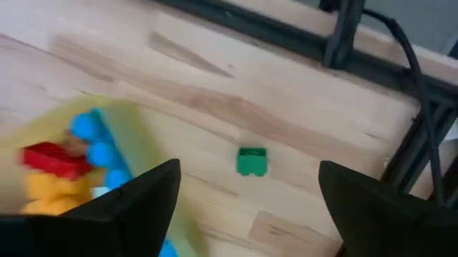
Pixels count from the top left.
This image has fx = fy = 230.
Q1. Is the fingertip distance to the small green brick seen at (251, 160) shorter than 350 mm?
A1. Yes.

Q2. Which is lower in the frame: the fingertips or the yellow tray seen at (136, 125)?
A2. The fingertips.

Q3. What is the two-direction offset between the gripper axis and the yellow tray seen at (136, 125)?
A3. Left by 126 mm and down by 40 mm.

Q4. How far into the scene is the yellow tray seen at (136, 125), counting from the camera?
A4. 289 mm.

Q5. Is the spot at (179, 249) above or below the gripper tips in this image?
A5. Below.

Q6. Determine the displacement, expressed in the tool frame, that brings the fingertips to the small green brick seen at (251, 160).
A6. Right by 13 mm, down by 63 mm and forward by 127 mm.

